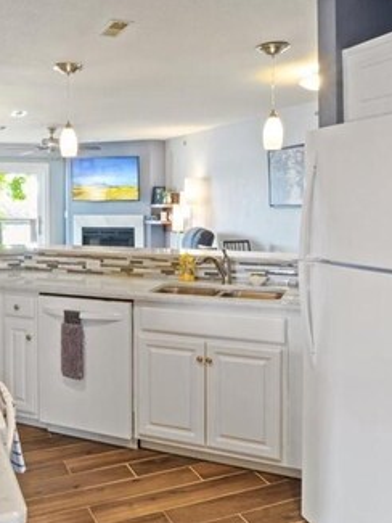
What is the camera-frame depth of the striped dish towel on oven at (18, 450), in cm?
136.5
